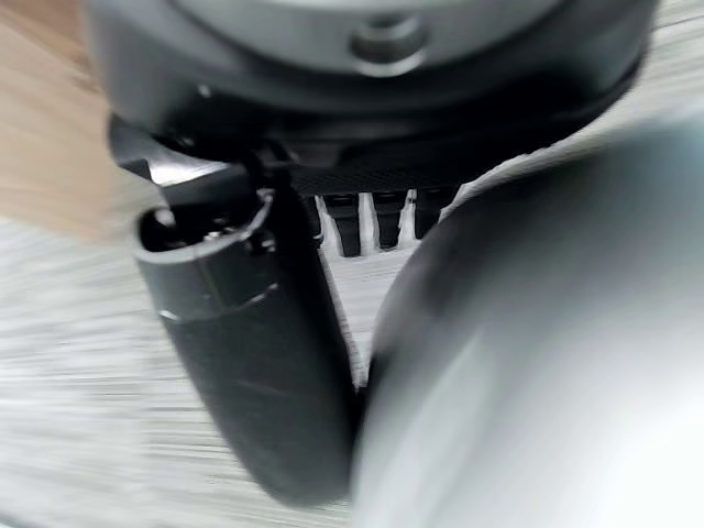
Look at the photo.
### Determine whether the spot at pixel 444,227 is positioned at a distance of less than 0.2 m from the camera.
yes

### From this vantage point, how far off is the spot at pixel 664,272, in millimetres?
approximately 79 mm

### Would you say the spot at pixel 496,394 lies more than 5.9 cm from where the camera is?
yes

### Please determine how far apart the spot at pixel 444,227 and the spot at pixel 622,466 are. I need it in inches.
approximately 3.1 in

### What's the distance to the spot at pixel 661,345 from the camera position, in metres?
approximately 0.074 m

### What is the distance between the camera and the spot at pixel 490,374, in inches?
approximately 3.5 in

